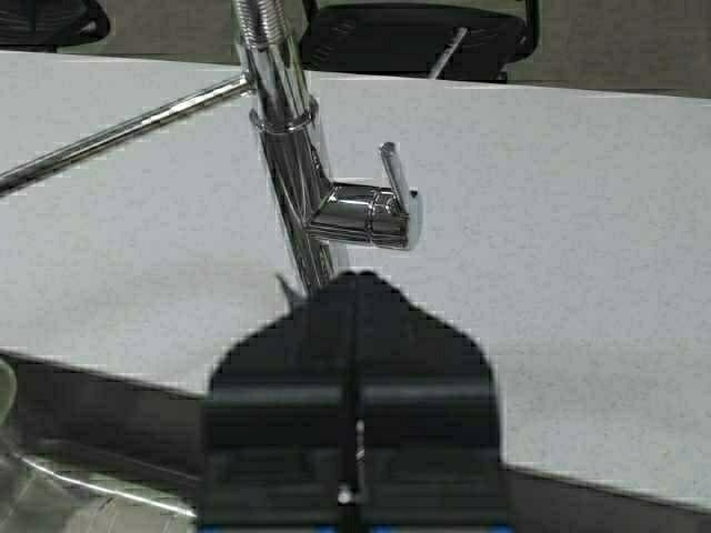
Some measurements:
The faucet lever @ (394, 177): less than 60 cm from camera? Reply YES or NO.
Answer:
YES.
Am I right that point (180, 209) is closer to the camera than point (552, 485), or not? Reply YES or NO.
Answer:
NO.
Please tell me the depth of point (601, 77) as seen from the camera. Tell me briefly.
Answer:
Point (601, 77) sits about 242.4 cm away.
What is the true 3D distance from point (580, 22) to point (532, 409)? Tell me briefly.
Answer:
Best guess: 243.3 cm.
What's the distance from my viewpoint to point (532, 409)? Tell me briefly.
Answer:
About 53.8 cm.
